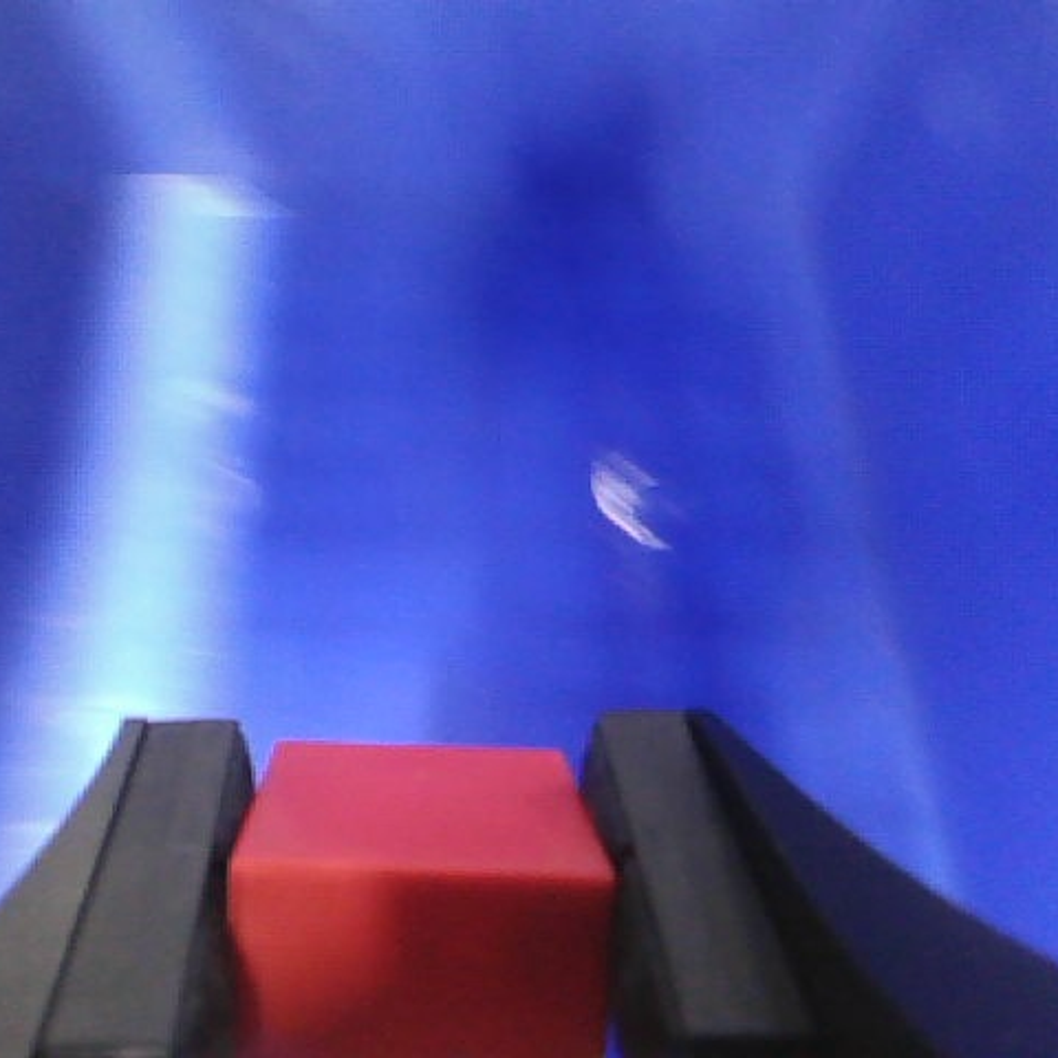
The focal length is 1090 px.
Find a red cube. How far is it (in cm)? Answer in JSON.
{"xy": [424, 887], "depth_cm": 9.0}
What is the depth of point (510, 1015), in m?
0.093
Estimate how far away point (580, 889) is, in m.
0.090
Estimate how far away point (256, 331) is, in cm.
41.1
